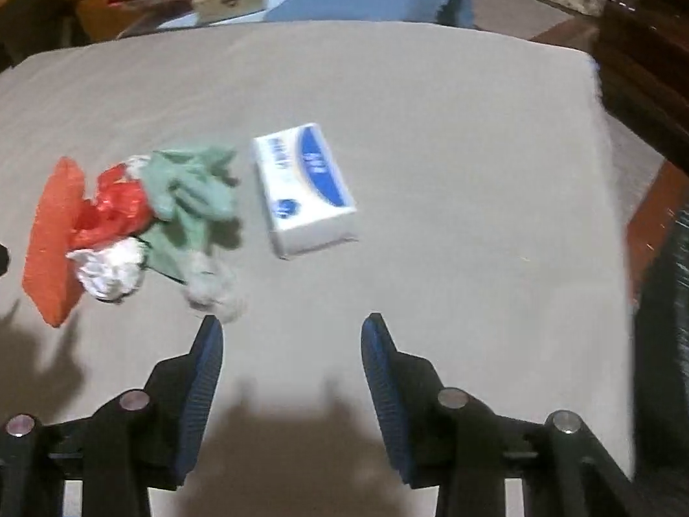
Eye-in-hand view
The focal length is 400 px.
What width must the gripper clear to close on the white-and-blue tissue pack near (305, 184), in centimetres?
5.6 centimeters
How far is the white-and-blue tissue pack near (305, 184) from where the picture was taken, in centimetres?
28.0 centimeters
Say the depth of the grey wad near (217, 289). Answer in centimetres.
25.4 centimeters
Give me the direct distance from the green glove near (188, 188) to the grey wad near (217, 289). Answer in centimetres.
7.8 centimeters
